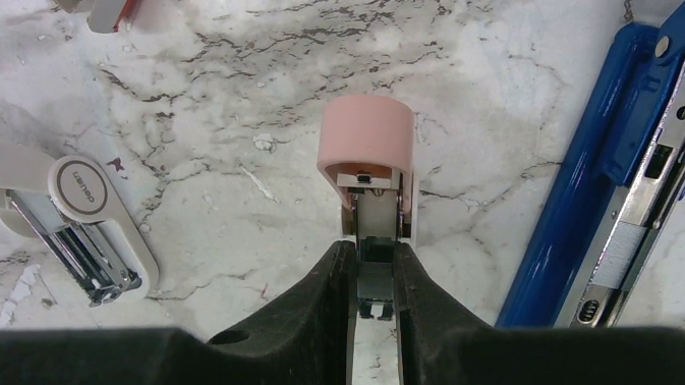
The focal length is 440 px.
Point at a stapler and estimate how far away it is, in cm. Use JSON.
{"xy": [50, 196], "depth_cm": 15.4}
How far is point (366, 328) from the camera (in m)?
0.196
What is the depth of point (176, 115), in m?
0.164
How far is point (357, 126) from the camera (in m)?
0.093
